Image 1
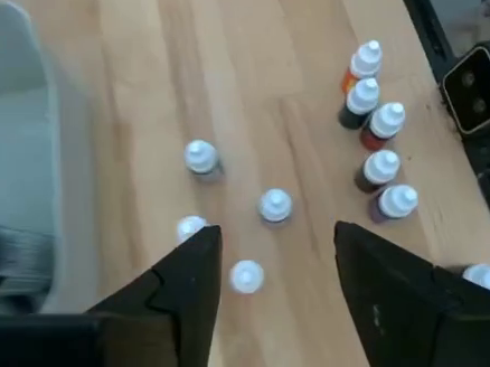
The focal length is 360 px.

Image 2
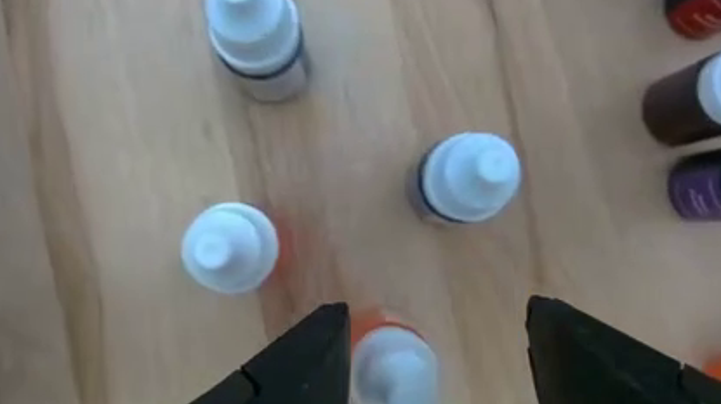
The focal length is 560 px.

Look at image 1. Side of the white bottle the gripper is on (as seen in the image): left
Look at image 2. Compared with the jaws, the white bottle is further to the left in the image.
